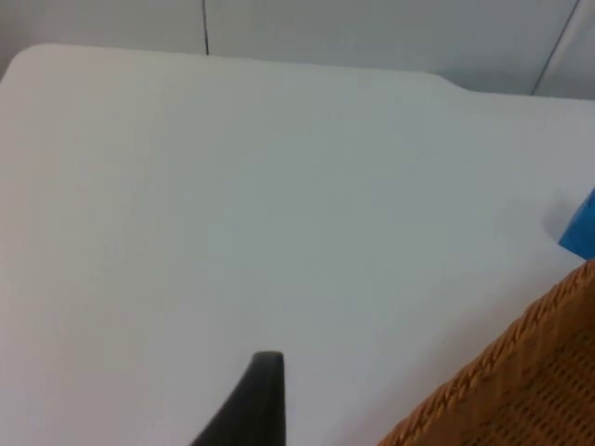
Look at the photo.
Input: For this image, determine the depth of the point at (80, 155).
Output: 22.4 inches
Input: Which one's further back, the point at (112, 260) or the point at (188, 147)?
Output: The point at (188, 147)
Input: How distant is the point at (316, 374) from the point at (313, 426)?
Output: 1.6 inches
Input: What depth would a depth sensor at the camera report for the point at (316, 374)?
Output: 17.7 inches
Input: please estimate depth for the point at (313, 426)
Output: 16.8 inches
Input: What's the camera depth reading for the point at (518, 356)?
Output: 16.4 inches
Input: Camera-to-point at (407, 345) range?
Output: 18.5 inches
